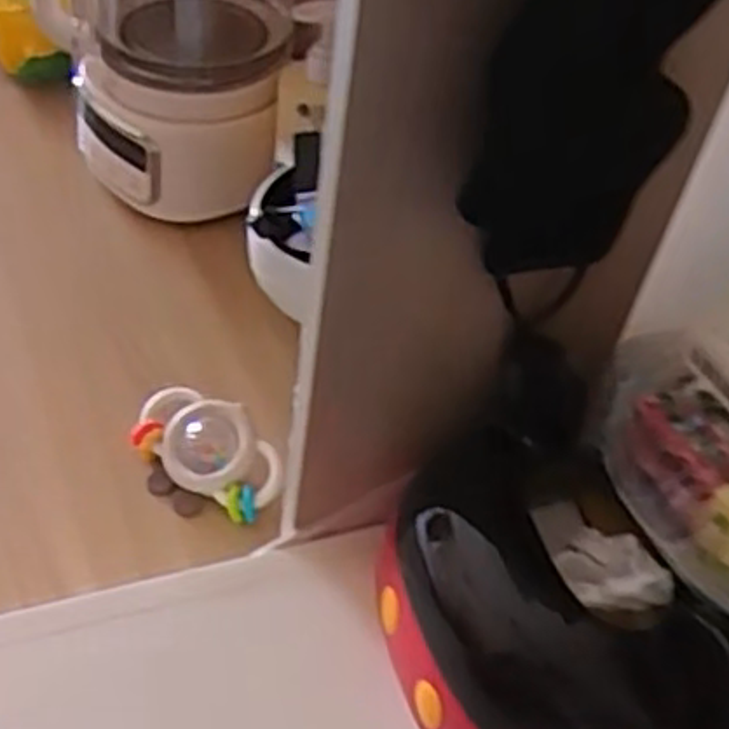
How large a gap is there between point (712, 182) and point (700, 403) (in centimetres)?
14.4

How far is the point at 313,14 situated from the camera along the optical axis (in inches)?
31.67

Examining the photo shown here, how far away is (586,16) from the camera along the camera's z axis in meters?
0.374

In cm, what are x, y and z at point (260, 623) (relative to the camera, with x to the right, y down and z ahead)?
(-5.4, 13.6, 51.3)

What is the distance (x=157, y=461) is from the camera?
695mm

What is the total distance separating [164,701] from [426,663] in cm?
13.4

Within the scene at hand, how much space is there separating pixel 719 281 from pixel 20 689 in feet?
1.282

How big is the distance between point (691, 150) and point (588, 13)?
112 millimetres

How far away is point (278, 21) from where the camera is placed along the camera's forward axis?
892 mm

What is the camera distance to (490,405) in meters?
0.528

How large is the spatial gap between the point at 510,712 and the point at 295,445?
0.180m

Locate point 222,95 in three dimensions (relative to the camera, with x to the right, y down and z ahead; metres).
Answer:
(-0.119, -0.215, 0.852)

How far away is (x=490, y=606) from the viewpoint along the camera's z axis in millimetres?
537

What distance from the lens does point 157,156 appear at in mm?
866

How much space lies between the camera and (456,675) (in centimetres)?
48.4

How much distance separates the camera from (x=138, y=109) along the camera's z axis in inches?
33.30

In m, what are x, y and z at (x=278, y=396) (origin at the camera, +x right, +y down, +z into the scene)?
(-0.065, 0.026, 0.750)

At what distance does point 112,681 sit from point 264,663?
79 mm
